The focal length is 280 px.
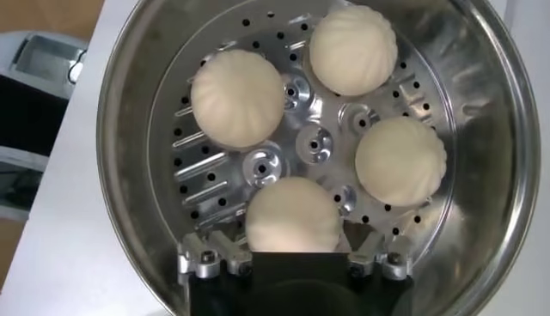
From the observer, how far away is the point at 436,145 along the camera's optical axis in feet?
0.703

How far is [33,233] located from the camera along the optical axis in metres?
0.350

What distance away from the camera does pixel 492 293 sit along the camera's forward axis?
18.2 centimetres

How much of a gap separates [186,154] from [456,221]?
231 millimetres

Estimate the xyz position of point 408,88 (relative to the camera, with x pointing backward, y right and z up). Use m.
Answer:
(-0.262, 0.122, 0.067)

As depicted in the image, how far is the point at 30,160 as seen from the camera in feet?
2.613

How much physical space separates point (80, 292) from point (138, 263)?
273 millimetres

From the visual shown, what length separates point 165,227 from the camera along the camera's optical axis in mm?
217

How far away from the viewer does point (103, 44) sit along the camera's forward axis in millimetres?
381

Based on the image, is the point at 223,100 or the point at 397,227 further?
the point at 397,227

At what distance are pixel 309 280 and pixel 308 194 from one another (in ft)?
0.331

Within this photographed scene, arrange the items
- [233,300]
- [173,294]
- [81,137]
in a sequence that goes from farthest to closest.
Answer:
[81,137] → [173,294] → [233,300]

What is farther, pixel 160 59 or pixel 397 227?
pixel 397 227

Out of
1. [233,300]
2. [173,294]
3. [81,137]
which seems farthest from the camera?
[81,137]

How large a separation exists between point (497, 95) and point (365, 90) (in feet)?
0.313

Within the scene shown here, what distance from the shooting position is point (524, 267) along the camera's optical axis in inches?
16.73

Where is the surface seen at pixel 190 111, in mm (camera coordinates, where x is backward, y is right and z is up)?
(-241, -75, 41)

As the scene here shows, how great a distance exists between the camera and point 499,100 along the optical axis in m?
0.208

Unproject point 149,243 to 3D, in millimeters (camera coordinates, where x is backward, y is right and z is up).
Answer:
(-208, -96, -62)

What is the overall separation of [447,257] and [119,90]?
0.264m

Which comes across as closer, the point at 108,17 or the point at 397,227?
the point at 397,227

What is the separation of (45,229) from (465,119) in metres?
0.481

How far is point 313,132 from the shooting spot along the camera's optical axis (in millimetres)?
250
